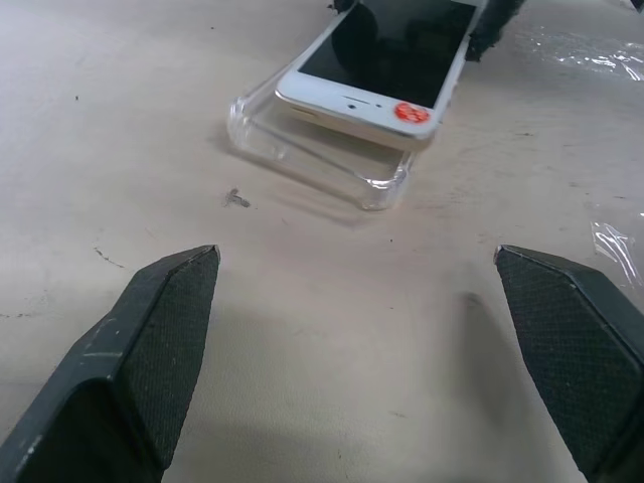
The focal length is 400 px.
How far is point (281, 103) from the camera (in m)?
0.13
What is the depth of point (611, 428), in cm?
6.1
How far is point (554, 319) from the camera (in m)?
0.08
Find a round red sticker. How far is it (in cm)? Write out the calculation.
Position in the image: (412, 112)
Edge pixels: (395, 106), (423, 121)
Span in pixels = √((423 − 395)² + (121 − 106)²) = 32 px
True span ≈ 1.0 cm
Depth = focal length × true span / span in pixels = 400 × 1.0 / 32 = 12.5 cm
